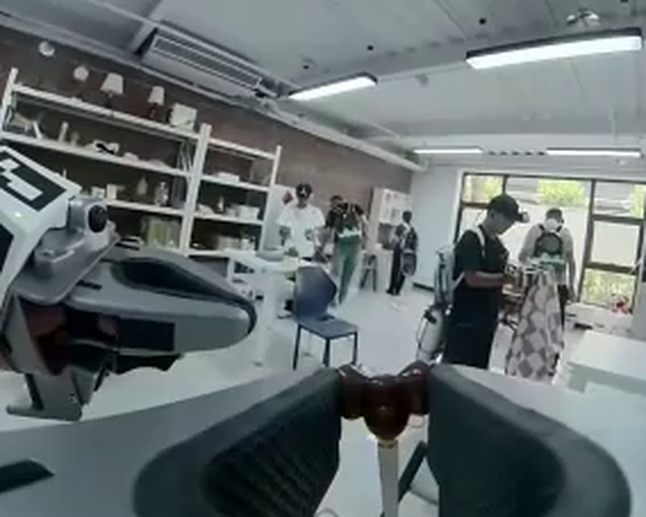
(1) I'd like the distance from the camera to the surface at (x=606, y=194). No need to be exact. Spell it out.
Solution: Four hundred ten centimetres
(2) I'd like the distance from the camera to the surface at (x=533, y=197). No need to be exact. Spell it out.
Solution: Four hundred eighty centimetres
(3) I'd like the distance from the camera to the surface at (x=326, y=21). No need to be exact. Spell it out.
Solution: Two hundred fifty-six centimetres
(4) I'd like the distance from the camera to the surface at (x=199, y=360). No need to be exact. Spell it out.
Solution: Two hundred seventy-one centimetres
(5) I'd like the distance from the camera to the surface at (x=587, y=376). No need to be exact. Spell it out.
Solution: One hundred twenty-eight centimetres
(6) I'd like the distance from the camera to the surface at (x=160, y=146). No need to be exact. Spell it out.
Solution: Three hundred ninety-three centimetres
